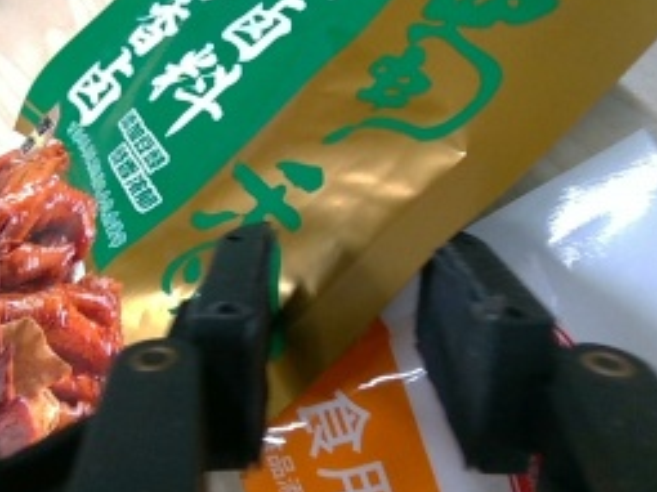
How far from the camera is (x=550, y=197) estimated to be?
0.135 meters

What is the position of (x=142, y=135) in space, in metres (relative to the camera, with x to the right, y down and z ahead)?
(-0.049, -0.029, 0.143)

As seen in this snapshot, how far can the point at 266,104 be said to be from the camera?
0.381 feet

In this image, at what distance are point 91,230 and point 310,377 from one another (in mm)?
75

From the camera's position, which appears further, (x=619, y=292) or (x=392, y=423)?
(x=619, y=292)

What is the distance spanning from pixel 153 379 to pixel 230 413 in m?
0.015

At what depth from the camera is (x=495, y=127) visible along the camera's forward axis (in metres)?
0.089

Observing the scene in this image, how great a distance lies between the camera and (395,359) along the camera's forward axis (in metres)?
0.091

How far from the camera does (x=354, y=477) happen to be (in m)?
0.108

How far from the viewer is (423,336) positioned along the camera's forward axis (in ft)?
0.301

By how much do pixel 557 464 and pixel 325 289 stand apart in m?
0.040

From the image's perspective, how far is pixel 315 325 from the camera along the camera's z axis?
90 mm

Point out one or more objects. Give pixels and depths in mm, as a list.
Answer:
- white-and-orange plastic packet (364, 452): 108 mm

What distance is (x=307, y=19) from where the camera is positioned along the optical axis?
0.122 meters

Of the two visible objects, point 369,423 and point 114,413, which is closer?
point 114,413

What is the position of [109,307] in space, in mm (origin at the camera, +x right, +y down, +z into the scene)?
(-45, 13, 114)

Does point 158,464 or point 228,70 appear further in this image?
point 228,70

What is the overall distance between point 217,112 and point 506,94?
66 millimetres
